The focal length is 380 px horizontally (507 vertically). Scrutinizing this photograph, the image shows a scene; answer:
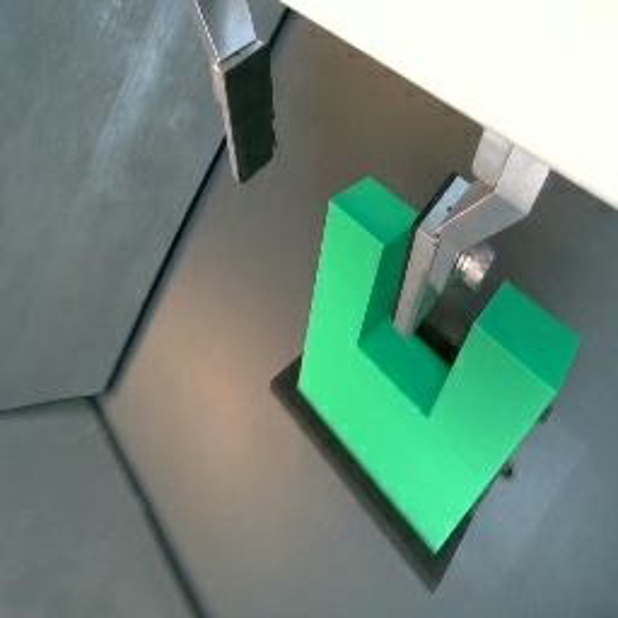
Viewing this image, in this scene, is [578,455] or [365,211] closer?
[365,211]

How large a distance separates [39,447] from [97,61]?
0.247 meters

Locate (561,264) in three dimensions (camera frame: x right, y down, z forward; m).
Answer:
(0.140, -0.018, 0.202)

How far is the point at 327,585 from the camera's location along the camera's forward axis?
239mm

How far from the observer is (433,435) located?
0.163 metres

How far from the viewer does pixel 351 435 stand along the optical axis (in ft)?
0.677

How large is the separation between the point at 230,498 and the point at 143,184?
201 mm

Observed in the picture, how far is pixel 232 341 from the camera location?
29.4 centimetres

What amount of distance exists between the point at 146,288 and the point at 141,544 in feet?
0.514

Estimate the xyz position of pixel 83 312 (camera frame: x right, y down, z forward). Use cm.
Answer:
(-18.9, 0.3, 32.3)

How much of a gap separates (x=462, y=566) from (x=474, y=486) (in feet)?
0.248

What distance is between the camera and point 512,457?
20.2 centimetres

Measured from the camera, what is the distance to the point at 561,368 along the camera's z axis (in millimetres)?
126

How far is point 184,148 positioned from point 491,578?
306 mm

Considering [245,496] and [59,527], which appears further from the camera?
[59,527]

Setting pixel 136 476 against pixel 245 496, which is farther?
pixel 136 476

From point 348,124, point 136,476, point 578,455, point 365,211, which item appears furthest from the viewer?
point 136,476

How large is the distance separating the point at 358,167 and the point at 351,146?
14 millimetres

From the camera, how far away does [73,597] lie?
0.271 metres

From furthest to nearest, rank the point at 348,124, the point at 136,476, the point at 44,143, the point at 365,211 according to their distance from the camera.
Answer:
1. the point at 136,476
2. the point at 44,143
3. the point at 348,124
4. the point at 365,211

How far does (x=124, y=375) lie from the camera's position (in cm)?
34.4

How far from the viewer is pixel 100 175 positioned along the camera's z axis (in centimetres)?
30.2

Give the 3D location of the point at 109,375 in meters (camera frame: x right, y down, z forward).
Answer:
(-0.175, 0.046, 0.340)
